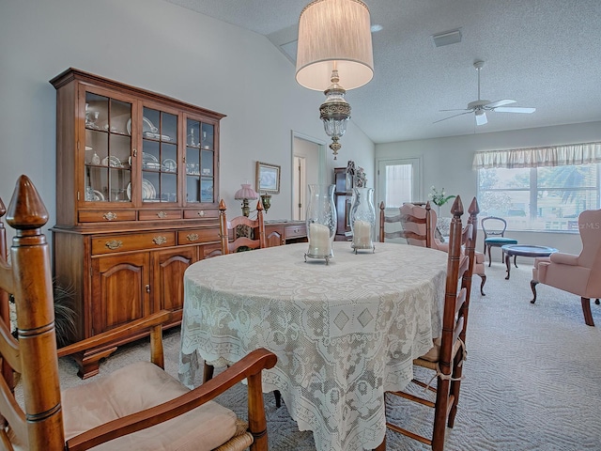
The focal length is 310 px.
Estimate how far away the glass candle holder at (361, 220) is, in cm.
163.0
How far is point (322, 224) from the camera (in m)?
1.405
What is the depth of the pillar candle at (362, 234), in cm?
165.0
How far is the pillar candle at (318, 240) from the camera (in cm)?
137.4
